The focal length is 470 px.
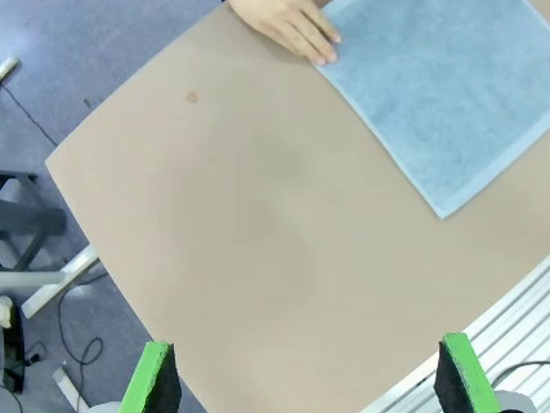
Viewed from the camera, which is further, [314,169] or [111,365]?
[111,365]

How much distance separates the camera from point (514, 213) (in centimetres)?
57.1

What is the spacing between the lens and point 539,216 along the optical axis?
563 mm

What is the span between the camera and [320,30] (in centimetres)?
62.6

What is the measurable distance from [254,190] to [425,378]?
408 millimetres

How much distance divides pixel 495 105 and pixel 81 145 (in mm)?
627

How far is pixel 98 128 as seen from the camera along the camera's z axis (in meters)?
0.701

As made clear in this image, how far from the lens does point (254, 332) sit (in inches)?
24.17

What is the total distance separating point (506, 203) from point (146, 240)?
1.665 ft

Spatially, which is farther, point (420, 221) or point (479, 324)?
point (479, 324)

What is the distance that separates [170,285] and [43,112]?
149.3 centimetres

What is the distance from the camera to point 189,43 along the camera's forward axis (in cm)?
69.2

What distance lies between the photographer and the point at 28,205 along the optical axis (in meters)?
1.539

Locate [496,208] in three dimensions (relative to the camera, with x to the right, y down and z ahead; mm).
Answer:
(295, 1, 577)

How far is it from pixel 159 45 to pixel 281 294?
1.393m

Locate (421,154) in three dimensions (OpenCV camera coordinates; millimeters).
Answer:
(196, -71, 605)

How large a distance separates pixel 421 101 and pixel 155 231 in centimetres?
41.9

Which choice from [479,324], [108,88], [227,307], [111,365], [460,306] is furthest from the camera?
[108,88]

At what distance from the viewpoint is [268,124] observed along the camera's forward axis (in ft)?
2.130

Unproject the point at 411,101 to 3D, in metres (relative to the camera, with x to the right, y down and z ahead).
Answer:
(0.187, -0.146, 0.616)

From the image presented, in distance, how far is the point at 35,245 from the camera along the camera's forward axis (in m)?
1.631

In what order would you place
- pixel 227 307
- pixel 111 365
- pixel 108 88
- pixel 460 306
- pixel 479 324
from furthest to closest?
pixel 108 88 → pixel 111 365 → pixel 479 324 → pixel 227 307 → pixel 460 306

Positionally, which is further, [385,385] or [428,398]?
[428,398]
